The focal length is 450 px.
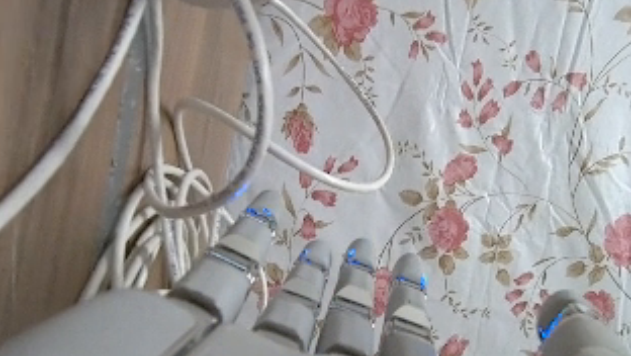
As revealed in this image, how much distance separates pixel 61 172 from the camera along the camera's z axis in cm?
18.6

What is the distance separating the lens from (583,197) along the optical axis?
0.512m

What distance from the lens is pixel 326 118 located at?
20.18 inches

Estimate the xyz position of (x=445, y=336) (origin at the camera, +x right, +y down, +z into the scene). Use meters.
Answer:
(0.162, 0.181, 0.519)

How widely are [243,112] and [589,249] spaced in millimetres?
436

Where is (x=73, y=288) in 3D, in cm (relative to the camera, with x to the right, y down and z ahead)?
(-10.8, 4.8, 21.3)

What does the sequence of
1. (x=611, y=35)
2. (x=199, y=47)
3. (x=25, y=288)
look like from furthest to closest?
(x=611, y=35)
(x=199, y=47)
(x=25, y=288)

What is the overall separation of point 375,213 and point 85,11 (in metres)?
0.376

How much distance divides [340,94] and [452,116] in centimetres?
12.7

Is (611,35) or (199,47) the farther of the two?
(611,35)

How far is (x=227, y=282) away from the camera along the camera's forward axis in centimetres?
10.4

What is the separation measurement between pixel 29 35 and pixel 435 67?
0.423 m

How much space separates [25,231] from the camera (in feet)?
0.558

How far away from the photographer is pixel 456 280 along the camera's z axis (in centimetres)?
51.7

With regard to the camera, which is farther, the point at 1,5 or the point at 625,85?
the point at 625,85

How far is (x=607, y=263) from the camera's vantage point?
514 millimetres

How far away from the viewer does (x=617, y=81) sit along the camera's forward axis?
50.6 cm

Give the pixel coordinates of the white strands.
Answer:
[150,69]
